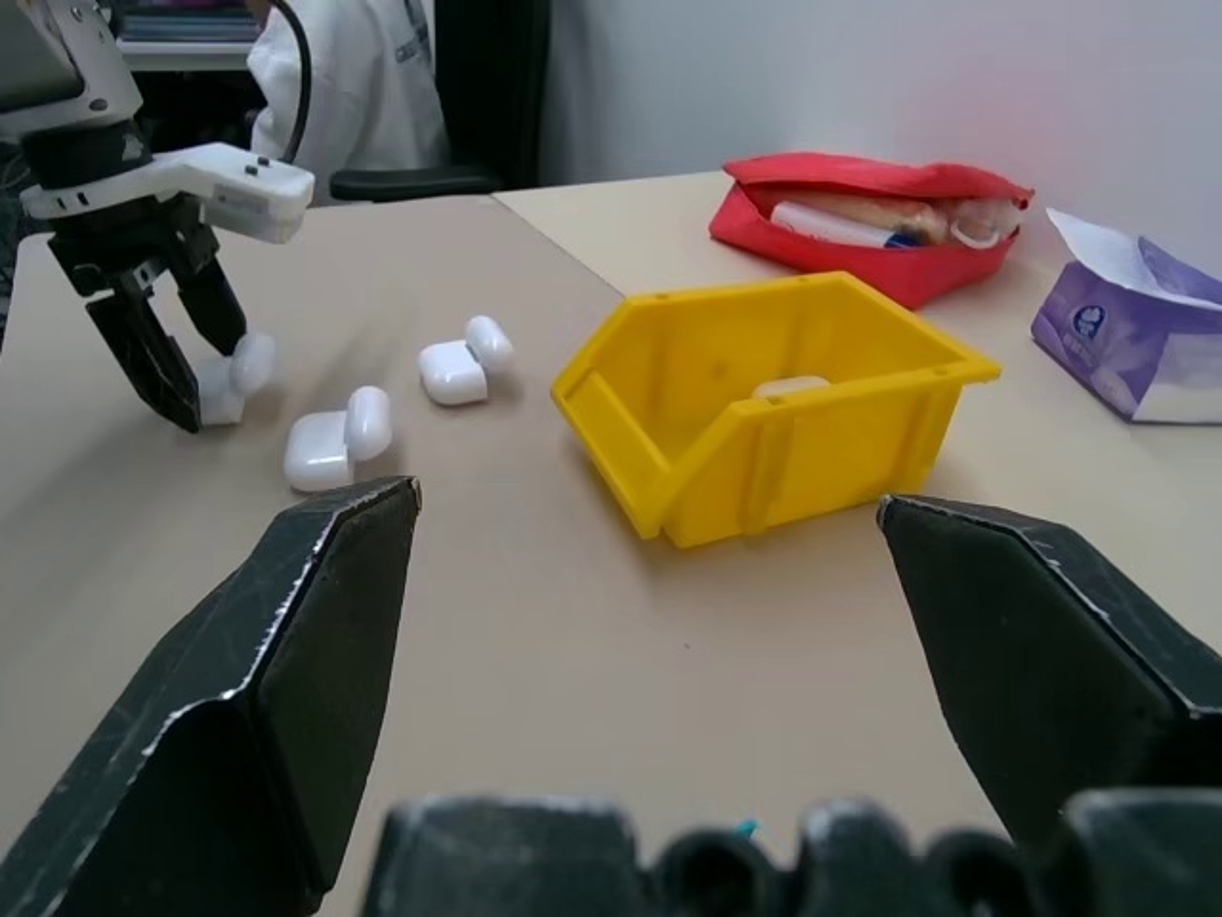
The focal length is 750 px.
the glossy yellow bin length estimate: 0.189 metres.
